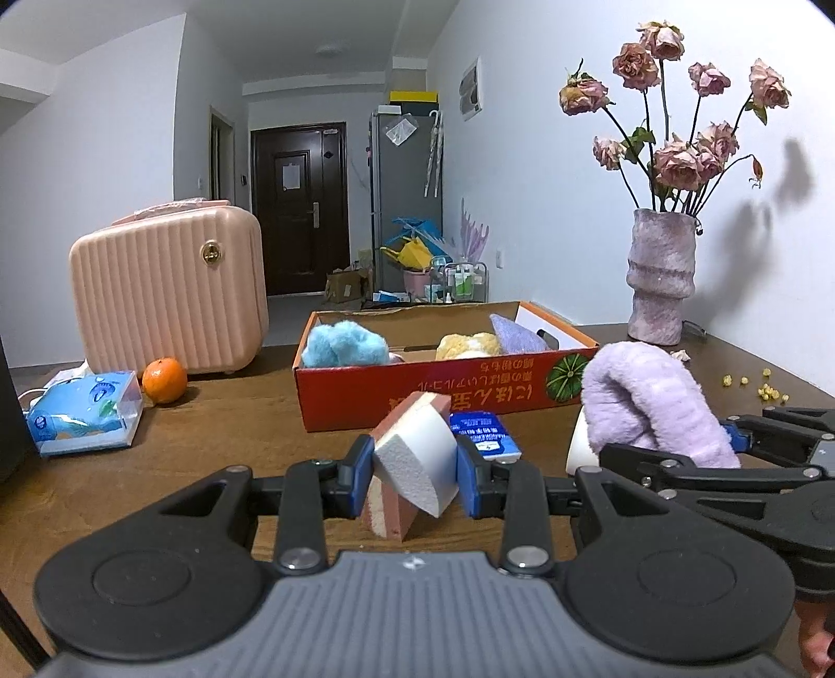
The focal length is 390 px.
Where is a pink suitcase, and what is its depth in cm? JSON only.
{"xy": [167, 287], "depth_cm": 44.4}
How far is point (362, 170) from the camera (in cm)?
436.6
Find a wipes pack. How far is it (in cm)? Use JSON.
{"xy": [85, 415], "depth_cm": 29.8}
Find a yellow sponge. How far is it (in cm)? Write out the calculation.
Pixel: (466, 344)
Endpoints: (437, 348), (499, 343)
Span in pixels = √((499 - 437)² + (348 - 343)²) = 62 px
Physical span ≈ 7.8 cm
Depth = focal length × physical span / span in pixels = 390 × 7.8 / 62 = 49.1 cm
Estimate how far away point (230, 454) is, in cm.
33.9
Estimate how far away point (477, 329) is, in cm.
61.1
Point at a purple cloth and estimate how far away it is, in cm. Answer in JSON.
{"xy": [513, 333], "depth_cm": 46.8}
